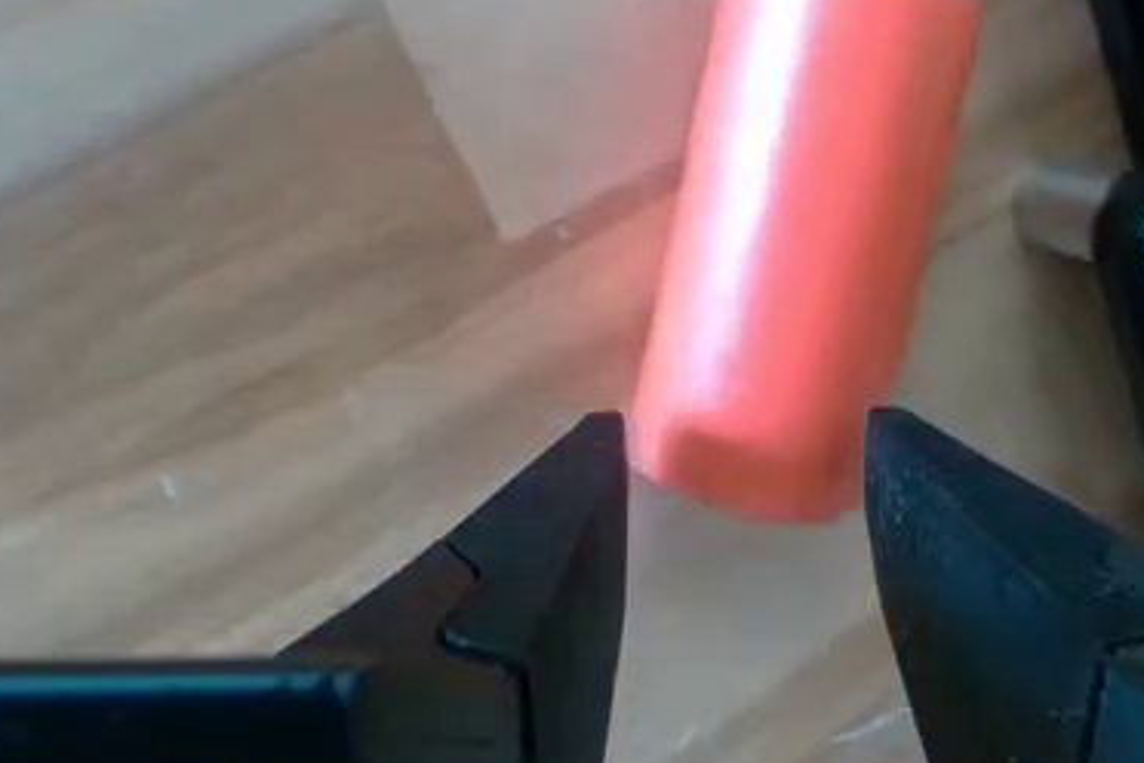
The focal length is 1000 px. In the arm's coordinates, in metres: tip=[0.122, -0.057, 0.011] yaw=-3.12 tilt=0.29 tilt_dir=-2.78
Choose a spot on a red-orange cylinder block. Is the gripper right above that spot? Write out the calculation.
Red-orange cylinder block: pixel (798, 232)
Where the gripper would land: (740, 431)
Gap right in the image ≈ 0.006 m
Gap up in the image ≈ 0.023 m
Image right, in the arm's axes = (cos(yaw), sin(yaw)) = (cos(-3.12), sin(-3.12)) = (-1.000, -0.022)
Image up, in the arm's axes = (-sin(yaw), cos(yaw)) = (0.022, -1.000)
Move = gap right · image right + gap up · image up = 0.006 · (-1.000, -0.022) + 0.023 · (0.022, -1.000) = (-0.005, -0.023) m
Target = tip + move = (0.122, -0.057) + (-0.005, -0.023) = (0.117, -0.080) m
Distance to move = √((-0.005)² + (-0.023)²) = 0.024 m
Lined up (within 0.02 m)? 0.024 ≥ 0.02, so no
